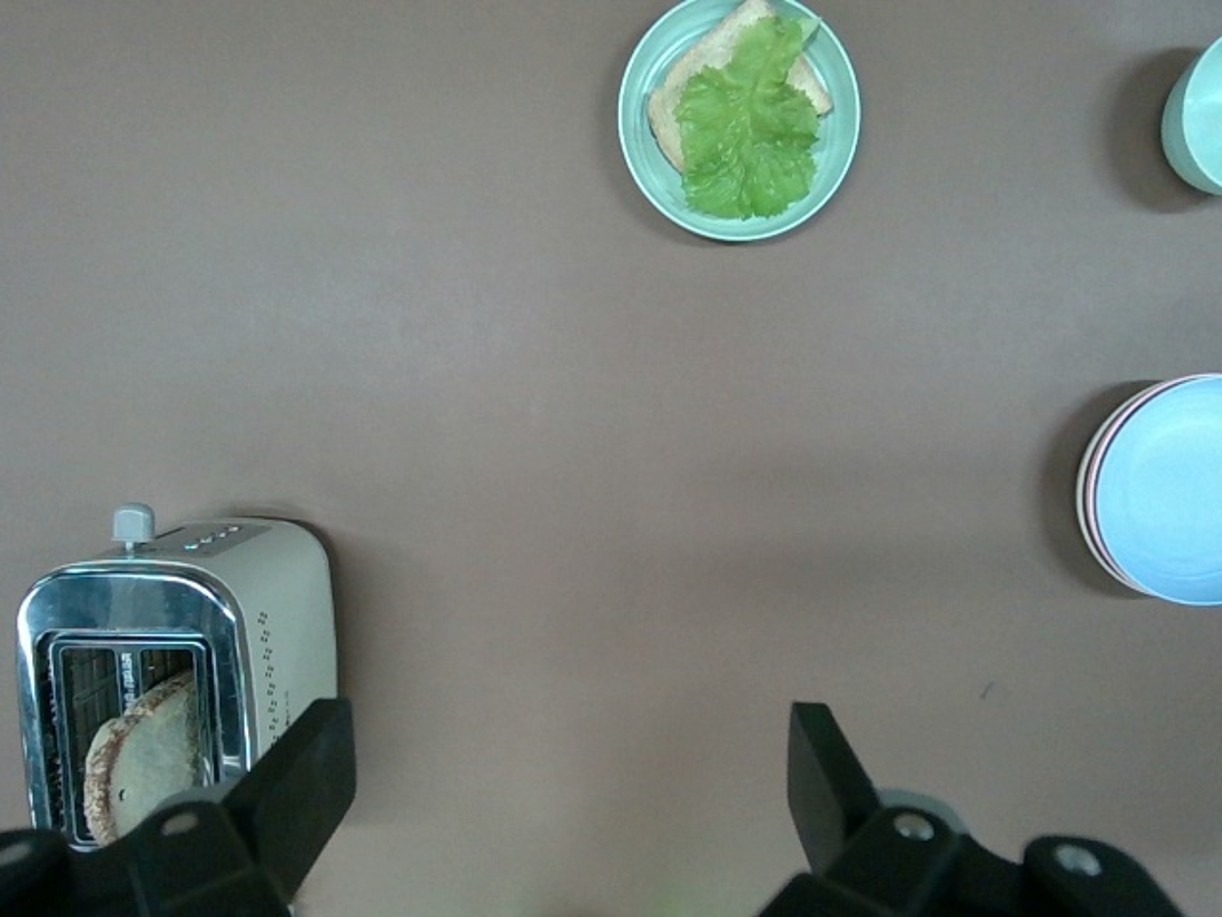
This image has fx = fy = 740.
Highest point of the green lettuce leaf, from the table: 4.0 centimetres
